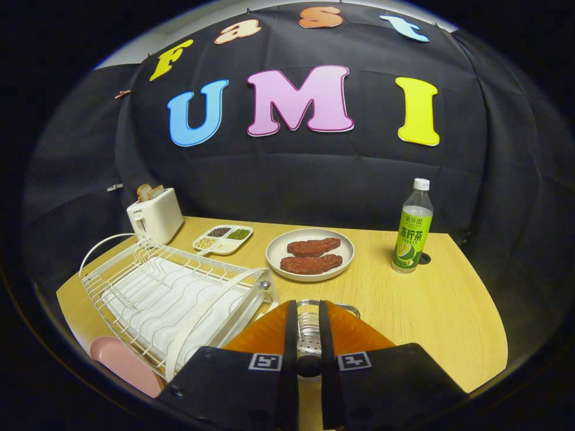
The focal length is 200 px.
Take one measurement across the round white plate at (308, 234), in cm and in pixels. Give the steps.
Real size ~ 19.6 cm
Opposite edges: (266, 255), (353, 255)
Apparent size = 353 - 266 = 87 px
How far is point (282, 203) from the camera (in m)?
0.663
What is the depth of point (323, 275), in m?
0.352
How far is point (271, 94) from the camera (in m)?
0.497
